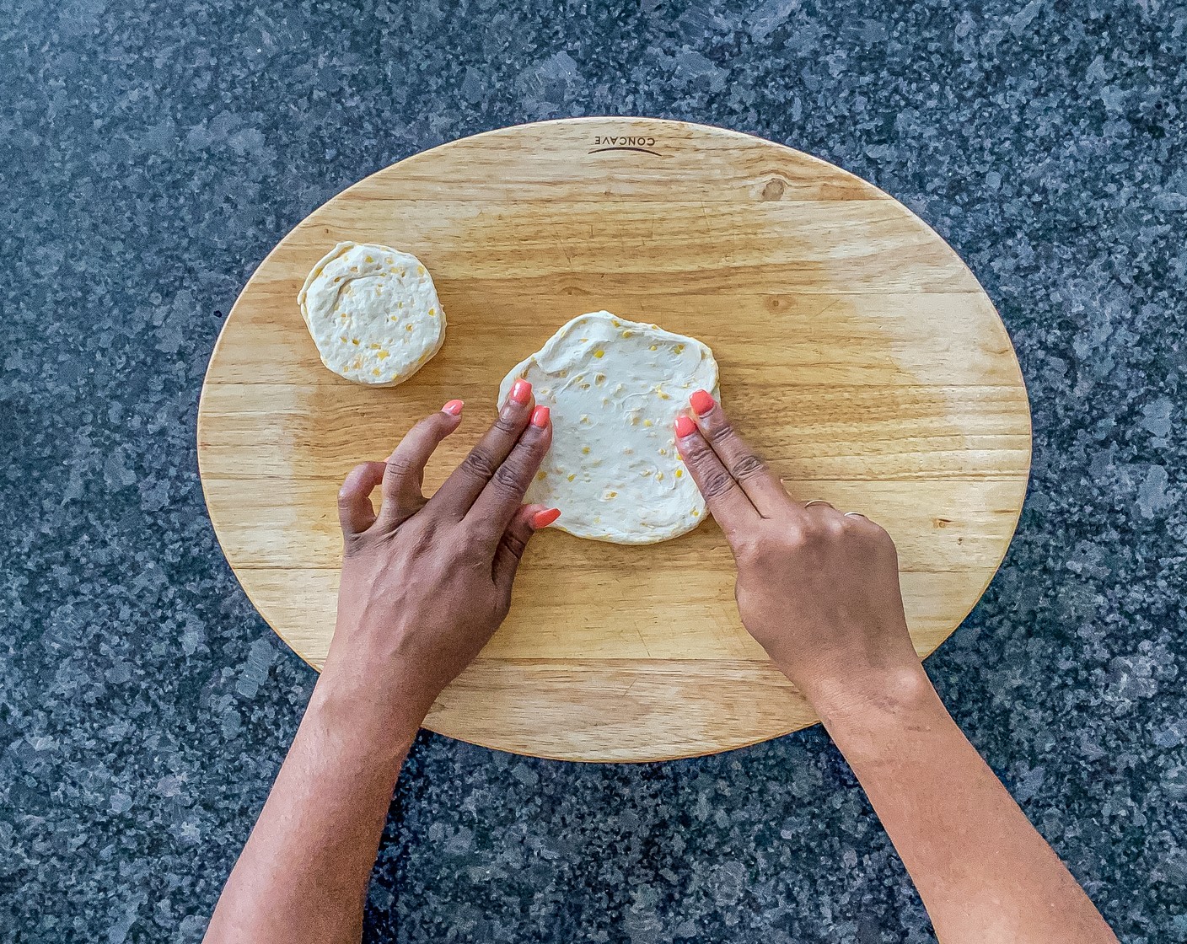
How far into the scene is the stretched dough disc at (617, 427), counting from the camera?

Estimated at 52.8 centimetres.

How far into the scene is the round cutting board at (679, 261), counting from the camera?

Estimated at 51.9 centimetres.

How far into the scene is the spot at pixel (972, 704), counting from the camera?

Estimated at 63.8 centimetres.

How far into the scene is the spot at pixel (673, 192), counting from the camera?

Estimated at 51.4 centimetres.

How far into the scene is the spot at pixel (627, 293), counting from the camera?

Estimated at 52.4 centimetres.

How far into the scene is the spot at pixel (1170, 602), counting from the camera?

Estimated at 63.4 centimetres.

